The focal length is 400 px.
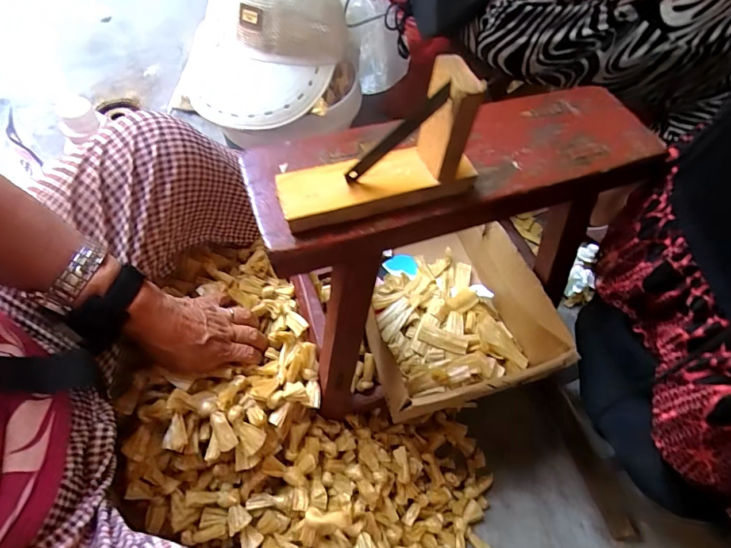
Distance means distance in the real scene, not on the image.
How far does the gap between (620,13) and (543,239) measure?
0.366 m

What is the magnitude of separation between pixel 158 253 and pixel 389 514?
0.426 meters

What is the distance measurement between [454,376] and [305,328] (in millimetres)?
197

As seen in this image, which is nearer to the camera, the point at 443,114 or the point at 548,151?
the point at 443,114

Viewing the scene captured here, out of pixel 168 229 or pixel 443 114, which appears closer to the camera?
pixel 443 114

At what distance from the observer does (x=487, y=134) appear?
37.6 centimetres

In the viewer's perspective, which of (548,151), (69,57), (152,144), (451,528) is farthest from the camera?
(69,57)

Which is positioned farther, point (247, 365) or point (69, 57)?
point (69, 57)

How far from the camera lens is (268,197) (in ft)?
1.033

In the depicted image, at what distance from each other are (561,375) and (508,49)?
0.537 m

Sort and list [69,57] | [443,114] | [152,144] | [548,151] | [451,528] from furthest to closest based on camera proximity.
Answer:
[69,57], [451,528], [152,144], [548,151], [443,114]

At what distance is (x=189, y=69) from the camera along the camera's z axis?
895mm

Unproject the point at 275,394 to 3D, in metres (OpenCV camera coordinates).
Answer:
(-0.100, 0.133, 0.442)

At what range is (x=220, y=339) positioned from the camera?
426 millimetres

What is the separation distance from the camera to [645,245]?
392 mm

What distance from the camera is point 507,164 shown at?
360 mm

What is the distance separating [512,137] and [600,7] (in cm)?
35.4

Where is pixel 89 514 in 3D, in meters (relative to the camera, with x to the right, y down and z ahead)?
(-0.194, 0.170, 0.281)

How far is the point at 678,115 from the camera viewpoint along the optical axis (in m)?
0.648

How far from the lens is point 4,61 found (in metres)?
1.382

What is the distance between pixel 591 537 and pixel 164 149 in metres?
0.754

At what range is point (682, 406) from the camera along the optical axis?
1.089ft

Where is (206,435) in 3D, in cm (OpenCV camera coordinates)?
(-16.6, 16.9, 41.5)
